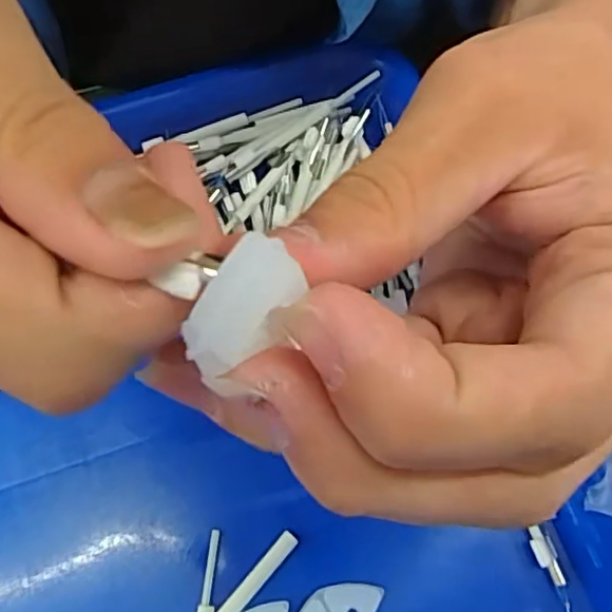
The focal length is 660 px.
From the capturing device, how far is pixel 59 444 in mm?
223

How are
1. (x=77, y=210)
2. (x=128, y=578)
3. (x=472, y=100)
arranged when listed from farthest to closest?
(x=128, y=578), (x=472, y=100), (x=77, y=210)

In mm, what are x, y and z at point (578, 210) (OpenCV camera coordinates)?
(49, -17, 119)

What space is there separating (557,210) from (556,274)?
0.047 ft

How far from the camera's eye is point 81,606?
20.8 centimetres

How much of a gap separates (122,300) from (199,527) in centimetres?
13.9

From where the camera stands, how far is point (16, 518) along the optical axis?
0.216 metres

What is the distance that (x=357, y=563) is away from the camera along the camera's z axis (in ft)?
0.679

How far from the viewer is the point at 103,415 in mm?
226

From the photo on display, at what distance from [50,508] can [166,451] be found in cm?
4.1

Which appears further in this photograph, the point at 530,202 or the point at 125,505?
the point at 125,505

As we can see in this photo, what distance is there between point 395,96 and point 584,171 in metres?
0.138

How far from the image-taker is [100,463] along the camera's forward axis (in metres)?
0.221

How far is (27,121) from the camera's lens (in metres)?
0.096

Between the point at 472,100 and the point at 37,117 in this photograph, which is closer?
the point at 37,117

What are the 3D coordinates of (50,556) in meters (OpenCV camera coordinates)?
(-0.082, 0.080, 0.212)

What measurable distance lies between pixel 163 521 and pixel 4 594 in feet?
0.174

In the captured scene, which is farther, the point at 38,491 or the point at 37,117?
the point at 38,491

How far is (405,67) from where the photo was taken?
9.77 inches

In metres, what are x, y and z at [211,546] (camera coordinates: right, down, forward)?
(-0.030, 0.076, 0.211)

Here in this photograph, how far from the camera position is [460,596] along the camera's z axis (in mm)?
204

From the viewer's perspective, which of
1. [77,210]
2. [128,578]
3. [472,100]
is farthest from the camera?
[128,578]

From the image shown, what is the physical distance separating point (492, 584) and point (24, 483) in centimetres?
15.3
